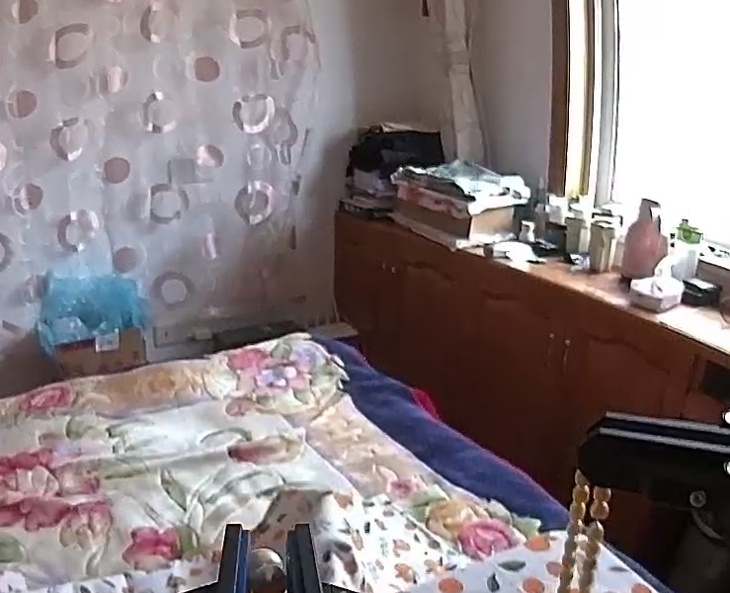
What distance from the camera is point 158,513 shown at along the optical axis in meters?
0.931

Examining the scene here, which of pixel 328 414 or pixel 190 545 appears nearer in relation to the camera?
pixel 190 545

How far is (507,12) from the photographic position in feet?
6.660

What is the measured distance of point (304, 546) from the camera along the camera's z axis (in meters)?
0.106

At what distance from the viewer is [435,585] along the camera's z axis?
17.93 inches

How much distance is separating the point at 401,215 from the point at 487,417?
75.0 cm

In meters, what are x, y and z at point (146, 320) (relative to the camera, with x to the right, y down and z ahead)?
(-0.742, 0.073, 1.987)

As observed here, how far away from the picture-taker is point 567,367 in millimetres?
1565

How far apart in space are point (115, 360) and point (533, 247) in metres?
1.351

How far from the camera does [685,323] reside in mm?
1320

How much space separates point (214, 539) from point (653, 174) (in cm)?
175.7

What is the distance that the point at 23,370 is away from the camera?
6.050ft

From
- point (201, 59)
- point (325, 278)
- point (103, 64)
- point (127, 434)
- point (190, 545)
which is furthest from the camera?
point (325, 278)

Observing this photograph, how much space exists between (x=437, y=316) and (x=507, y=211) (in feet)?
1.372

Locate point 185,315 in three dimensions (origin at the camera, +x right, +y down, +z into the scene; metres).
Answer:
(-0.647, 0.063, 2.135)

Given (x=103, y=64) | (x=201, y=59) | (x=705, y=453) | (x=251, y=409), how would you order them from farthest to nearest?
1. (x=201, y=59)
2. (x=103, y=64)
3. (x=251, y=409)
4. (x=705, y=453)

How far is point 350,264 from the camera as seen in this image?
7.794ft

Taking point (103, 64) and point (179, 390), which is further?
point (103, 64)

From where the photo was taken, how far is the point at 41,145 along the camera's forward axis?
173.1cm

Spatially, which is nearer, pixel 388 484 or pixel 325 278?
pixel 388 484

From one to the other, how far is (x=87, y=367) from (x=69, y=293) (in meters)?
0.308

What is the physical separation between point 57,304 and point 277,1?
4.382ft

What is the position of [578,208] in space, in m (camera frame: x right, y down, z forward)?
(0.691, -0.298, 1.874)
